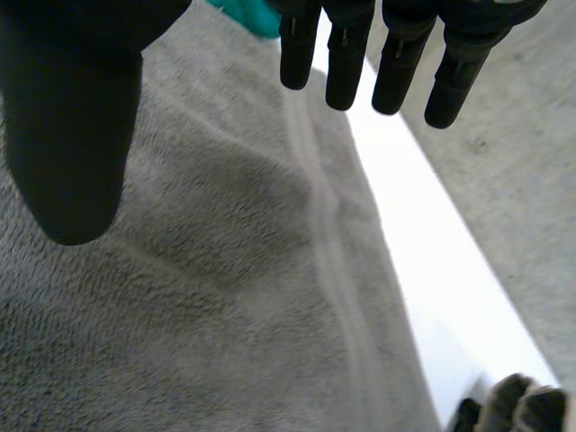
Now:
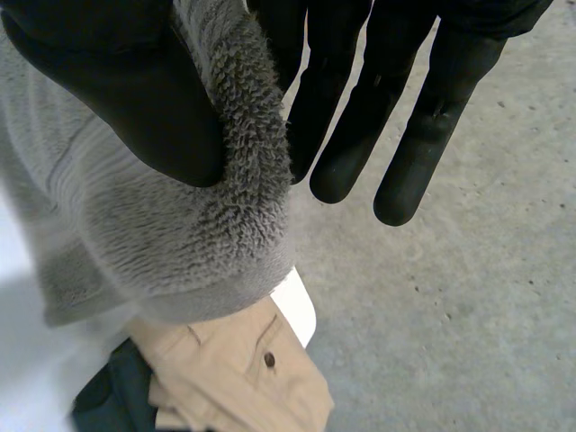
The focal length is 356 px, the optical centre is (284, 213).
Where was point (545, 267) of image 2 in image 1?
out of view
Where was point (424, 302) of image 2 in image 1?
out of view
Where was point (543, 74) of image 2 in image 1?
out of view
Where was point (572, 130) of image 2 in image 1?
out of view
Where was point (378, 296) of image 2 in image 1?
out of view
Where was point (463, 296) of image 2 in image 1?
out of view
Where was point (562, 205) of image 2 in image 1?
out of view
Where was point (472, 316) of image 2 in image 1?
out of view
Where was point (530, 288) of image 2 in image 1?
out of view
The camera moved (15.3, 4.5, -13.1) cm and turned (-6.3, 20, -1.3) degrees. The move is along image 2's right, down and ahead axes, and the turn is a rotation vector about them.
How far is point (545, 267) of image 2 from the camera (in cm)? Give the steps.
In image 1: out of view, so can't triangulate
Depth by eye ≈ 52.3 cm
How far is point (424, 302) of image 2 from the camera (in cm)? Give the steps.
In image 1: out of view, so can't triangulate
Depth by eye ≈ 61.6 cm
